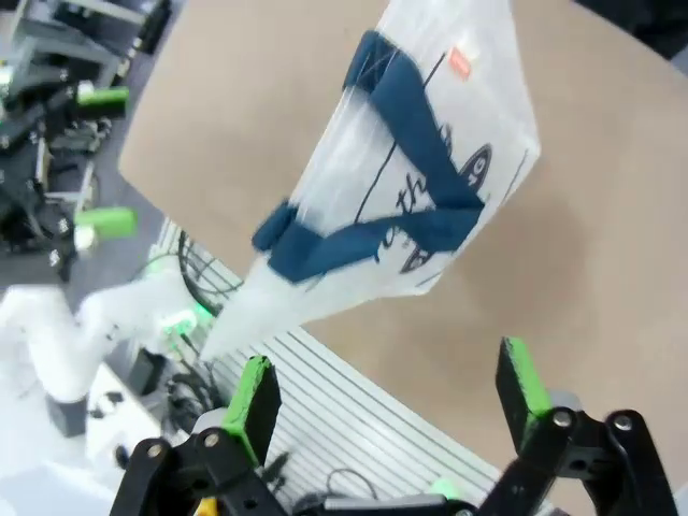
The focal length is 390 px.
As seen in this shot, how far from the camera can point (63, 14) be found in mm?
1705

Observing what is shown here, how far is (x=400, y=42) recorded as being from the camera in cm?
22.1

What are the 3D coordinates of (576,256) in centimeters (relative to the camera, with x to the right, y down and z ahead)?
(28.7, -1.1, 42.7)

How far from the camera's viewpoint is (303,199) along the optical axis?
24.1cm

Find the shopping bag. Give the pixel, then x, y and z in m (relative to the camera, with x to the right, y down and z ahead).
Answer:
(419, 183), at (0.060, -0.066, 0.307)

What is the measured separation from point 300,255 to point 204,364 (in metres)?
0.716

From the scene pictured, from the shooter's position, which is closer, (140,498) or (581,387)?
(140,498)

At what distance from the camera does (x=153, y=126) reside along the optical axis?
0.657 m

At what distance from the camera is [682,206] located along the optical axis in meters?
0.361

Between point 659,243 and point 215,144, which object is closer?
point 659,243

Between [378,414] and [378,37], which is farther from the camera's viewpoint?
[378,414]

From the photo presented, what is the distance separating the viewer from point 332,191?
254 millimetres

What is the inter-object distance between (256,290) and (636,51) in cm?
54.1

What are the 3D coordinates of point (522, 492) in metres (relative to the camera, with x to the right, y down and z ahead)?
(0.040, 0.051, 0.071)

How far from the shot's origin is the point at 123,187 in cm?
190.5

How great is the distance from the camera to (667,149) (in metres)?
0.359

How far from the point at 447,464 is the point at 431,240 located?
0.555 m

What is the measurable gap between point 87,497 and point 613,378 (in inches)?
46.81
